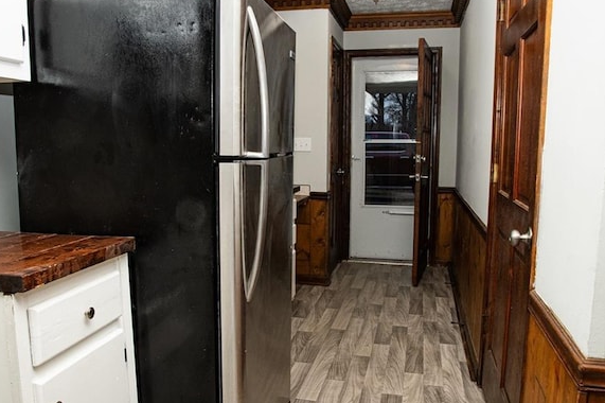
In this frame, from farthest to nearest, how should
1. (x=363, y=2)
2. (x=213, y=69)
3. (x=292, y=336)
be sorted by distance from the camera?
(x=363, y=2)
(x=292, y=336)
(x=213, y=69)

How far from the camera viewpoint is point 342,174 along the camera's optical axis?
5286 mm

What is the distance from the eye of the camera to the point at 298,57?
176 inches

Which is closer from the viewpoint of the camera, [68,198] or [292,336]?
[68,198]

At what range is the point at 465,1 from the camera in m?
4.21

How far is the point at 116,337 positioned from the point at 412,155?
4.20 metres

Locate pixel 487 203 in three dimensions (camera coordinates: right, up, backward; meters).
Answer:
(0.93, -0.01, -2.67)

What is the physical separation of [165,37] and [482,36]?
7.22ft

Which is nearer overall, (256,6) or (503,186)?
(256,6)

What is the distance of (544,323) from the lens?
1.37 metres

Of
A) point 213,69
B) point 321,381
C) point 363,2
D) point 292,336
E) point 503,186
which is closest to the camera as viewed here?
point 213,69

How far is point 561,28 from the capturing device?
1.39m

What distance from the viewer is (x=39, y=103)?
1695mm

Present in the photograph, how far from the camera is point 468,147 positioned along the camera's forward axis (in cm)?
381

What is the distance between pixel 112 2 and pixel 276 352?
1.39 m

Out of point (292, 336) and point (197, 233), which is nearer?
point (197, 233)

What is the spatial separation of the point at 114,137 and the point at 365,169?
4.01m

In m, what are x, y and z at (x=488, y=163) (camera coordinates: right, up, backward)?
(0.93, 0.19, -2.66)

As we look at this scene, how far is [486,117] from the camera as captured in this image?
2.81 metres

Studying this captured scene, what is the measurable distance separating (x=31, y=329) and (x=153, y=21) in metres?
0.94

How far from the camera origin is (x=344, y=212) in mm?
5432

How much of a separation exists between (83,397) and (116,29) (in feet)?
3.54

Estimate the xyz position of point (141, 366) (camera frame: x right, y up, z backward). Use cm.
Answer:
(-53, -55, -173)
